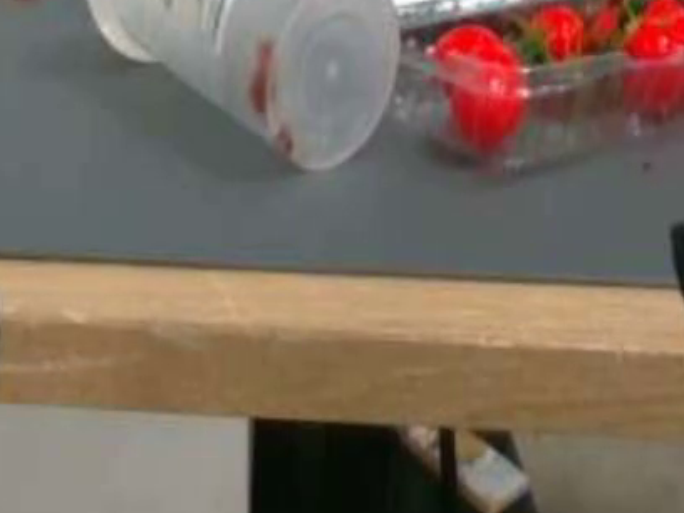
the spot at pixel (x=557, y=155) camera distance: 33 cm.
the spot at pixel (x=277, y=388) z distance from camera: 25 cm.
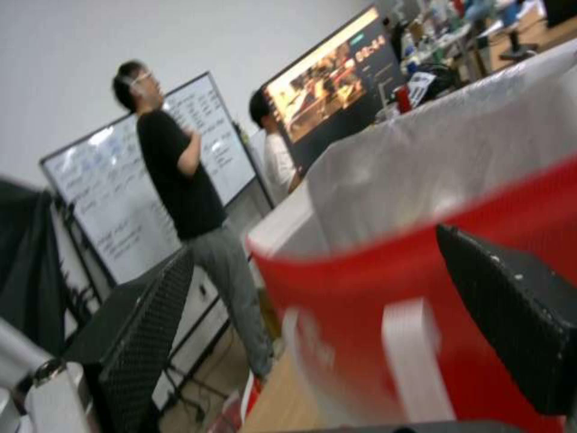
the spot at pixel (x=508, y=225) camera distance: 14 cm.
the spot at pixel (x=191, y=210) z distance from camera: 157 cm.
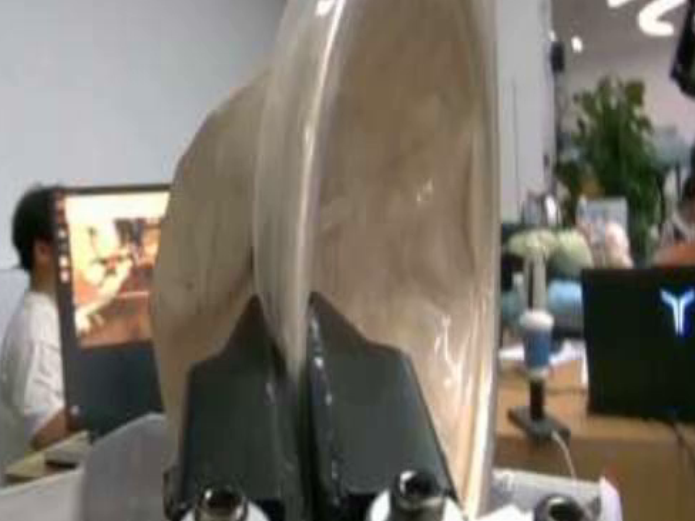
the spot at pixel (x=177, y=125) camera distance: 390 cm.
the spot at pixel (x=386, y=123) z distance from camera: 20 cm.
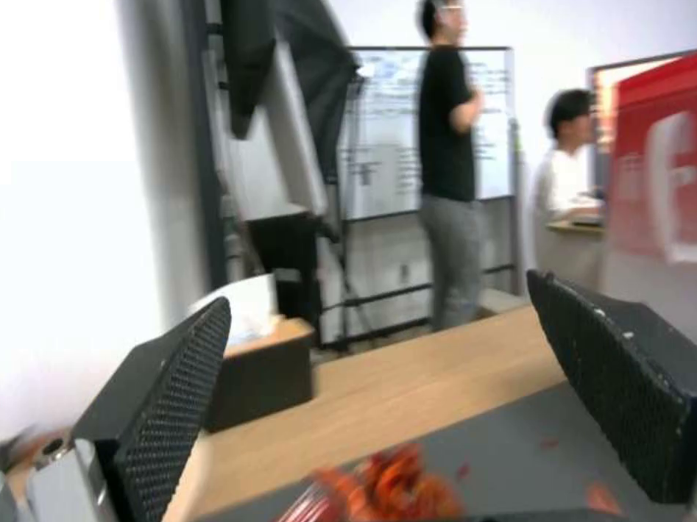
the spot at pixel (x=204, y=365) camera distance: 10 cm.
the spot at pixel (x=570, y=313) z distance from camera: 10 cm.
